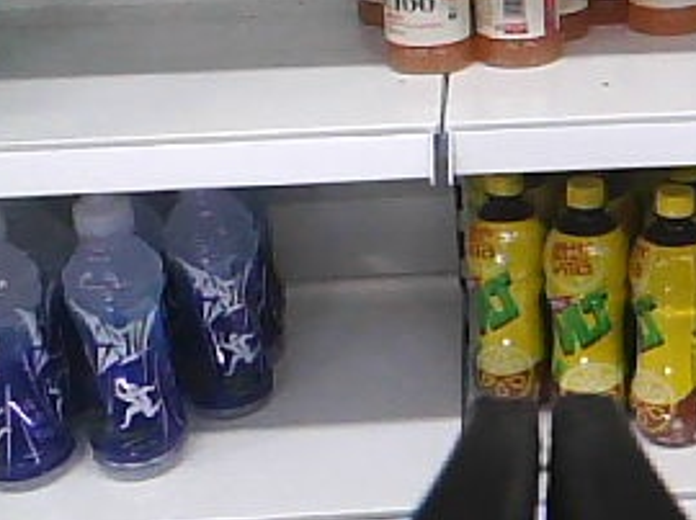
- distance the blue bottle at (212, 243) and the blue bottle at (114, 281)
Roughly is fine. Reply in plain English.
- I get 9 cm.
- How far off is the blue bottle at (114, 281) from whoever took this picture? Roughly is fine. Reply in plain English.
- It's 93 cm away.
